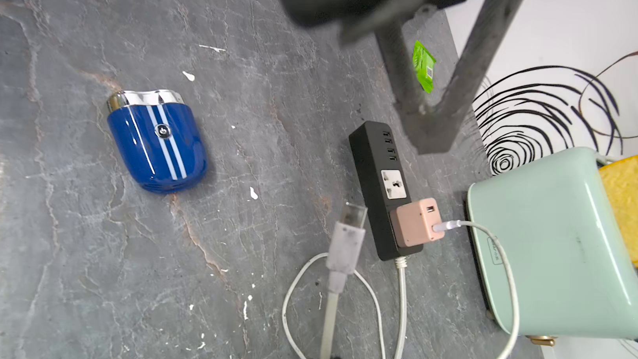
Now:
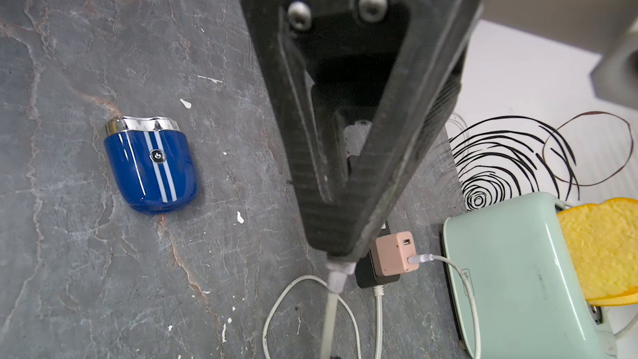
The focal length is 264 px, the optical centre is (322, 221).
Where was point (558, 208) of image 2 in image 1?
[599, 164]
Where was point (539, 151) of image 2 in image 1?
[574, 104]
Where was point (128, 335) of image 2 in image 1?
[150, 315]
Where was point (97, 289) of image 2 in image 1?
[116, 271]
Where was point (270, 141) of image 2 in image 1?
[279, 111]
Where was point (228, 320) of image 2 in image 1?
[248, 297]
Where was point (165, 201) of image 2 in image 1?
[175, 178]
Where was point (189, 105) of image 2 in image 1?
[192, 78]
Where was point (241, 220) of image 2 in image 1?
[254, 196]
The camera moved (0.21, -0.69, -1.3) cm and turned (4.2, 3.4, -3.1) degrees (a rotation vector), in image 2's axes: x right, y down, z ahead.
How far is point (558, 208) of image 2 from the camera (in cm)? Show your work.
Same point in image 1: (599, 164)
Lens distortion: small
Corrected for the turn = (599, 164) rotated by (-4.2, -3.4, 3.1) degrees = (567, 200)
Disparity in x = 567 − 558 = 9 px, too small to triangulate
Depth ≈ 38.5 cm
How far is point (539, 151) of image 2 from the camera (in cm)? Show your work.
Same point in image 1: (574, 104)
Lens distortion: small, but non-square pixels can throw off triangulation
Depth ≈ 52.3 cm
